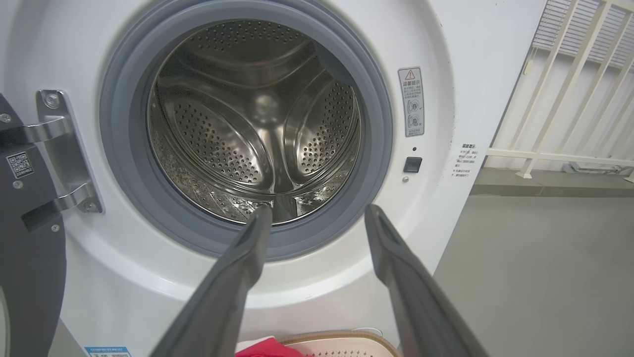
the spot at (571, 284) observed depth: 29.4 inches
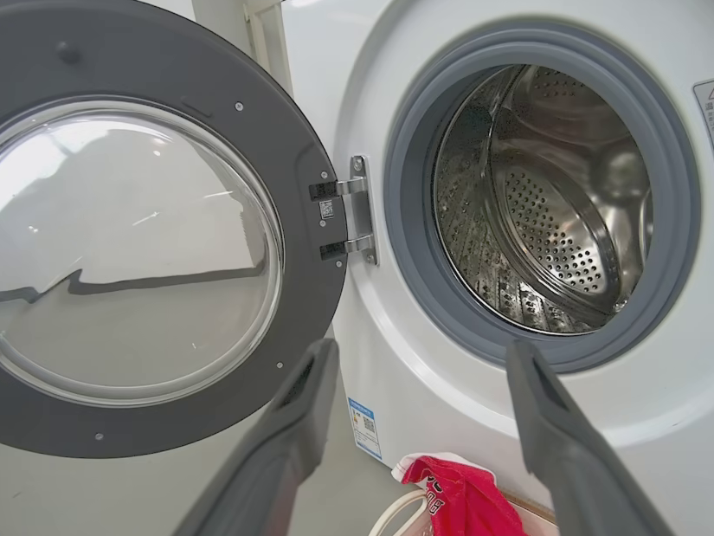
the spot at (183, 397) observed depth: 19.6 inches
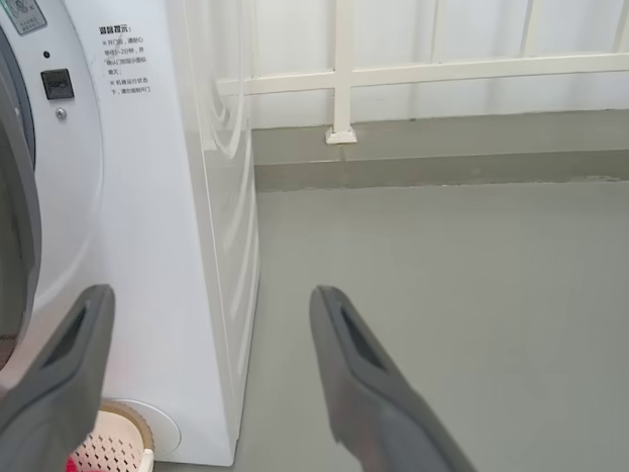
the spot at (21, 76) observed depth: 12.9 inches
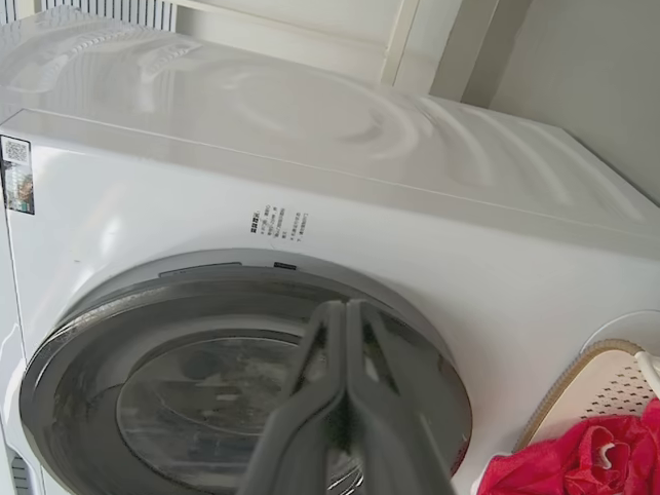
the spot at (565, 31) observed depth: 34.7 inches
